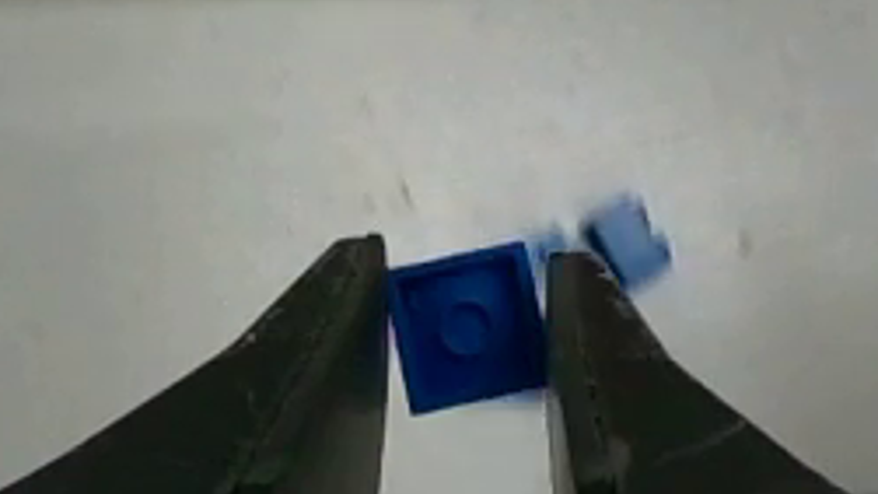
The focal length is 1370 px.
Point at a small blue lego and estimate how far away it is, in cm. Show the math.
Position in the image: (470, 320)
Edge pixels: (453, 258), (483, 399)
Size in the image = sqrt((483 - 453)^2 + (399 - 258)^2) = 144 px
Real size ≈ 1.5 cm
Distance from the camera = focal length * real size / size in the image = 1370 * 1.5 / 144 = 14.3 cm
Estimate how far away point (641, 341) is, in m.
0.113
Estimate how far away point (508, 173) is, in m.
0.264
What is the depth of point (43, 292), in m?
0.238
